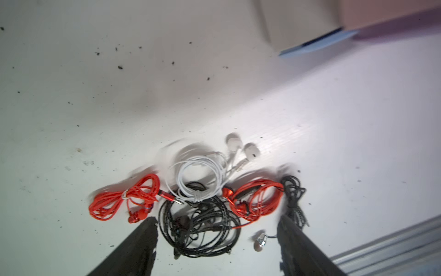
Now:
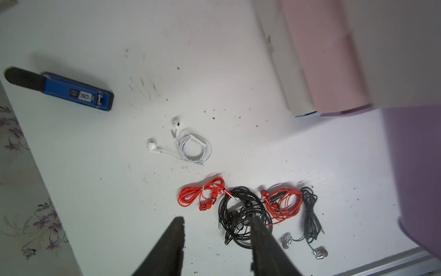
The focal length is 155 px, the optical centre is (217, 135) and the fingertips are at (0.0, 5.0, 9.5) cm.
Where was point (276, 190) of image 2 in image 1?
[245, 183]
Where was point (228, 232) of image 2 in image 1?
[175, 248]
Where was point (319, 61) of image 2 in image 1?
out of view
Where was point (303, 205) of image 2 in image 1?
[285, 196]
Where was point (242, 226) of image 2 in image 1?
[196, 236]
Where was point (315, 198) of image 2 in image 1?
[301, 192]
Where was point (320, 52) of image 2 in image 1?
out of view
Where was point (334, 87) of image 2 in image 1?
out of view
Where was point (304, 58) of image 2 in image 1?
out of view
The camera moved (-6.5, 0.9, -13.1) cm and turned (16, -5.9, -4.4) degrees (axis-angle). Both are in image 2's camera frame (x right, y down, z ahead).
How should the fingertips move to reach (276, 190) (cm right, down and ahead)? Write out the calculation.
Same point in image 1: (245, 183)
Lens distortion: small
Without the rotation = (245, 183) rotated by (-16, 5.9, 4.4) degrees = (261, 242)
Shift in y = 242 - 190 = 52 px
Pixels from centre = 242 - 135 = 107 px
Depth = (focal length × move down - pixels from centre × move ahead) / shift = (155 × 0.9 - 107 × (-13.1)) / 52 = (139.5 - (-1401.7)) / 52 = 1541.2 / 52 = 29.6 cm
Right of the camera ≈ 11.2 cm
Down from the camera ≈ 9.8 cm
From the fingertips = (right, down, depth) - fingertips = (11.2, 9.8, 29.6) - (0.0, 5.0, 9.5) = (11.2, 4.8, 20.1) cm
Would closing now pinch that exact spot? no
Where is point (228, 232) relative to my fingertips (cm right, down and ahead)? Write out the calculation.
Same point in image 1: (175, 248)
Lens distortion: small
Without the rotation = (175, 248) rotated by (-16, 5.9, 4.4) degrees = (169, 324)
Shift in y = 324 - 232 = 92 px
Pixels from centre = 324 - 135 = 189 px
Depth = (focal length × move down - pixels from centre × move ahead) / shift = (155 × 0.9 - 189 × (-13.1)) / 92 = (139.5 - (-2475.9)) / 92 = 2615.4 / 92 = 28.4 cm
Right of the camera ≈ 2.1 cm
Down from the camera ≈ 16.6 cm
From the fingertips = (right, down, depth) - fingertips = (2.1, 16.6, 28.4) - (0.0, 5.0, 9.5) = (2.1, 11.6, 18.9) cm
Would closing now pinch that exact spot? no
